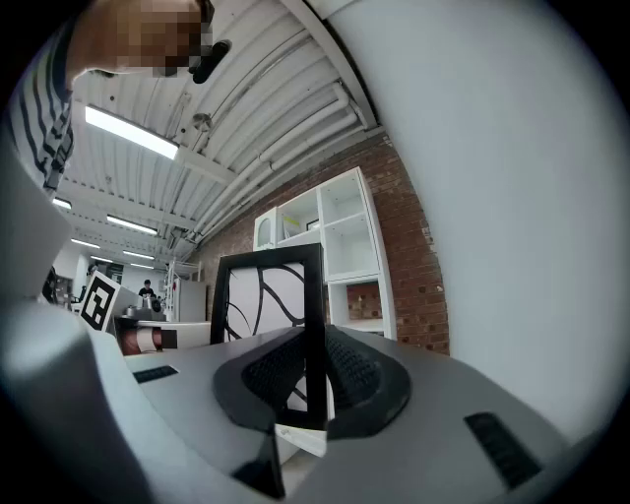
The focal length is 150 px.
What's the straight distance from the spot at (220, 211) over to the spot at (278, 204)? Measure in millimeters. 1123 mm
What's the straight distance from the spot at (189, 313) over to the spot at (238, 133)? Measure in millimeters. 2867 mm
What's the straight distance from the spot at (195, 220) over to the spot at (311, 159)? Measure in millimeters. 3012 mm
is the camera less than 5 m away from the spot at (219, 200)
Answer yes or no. yes
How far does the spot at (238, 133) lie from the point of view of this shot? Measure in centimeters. 133.6 cm
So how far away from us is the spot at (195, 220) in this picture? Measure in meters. 2.818 m
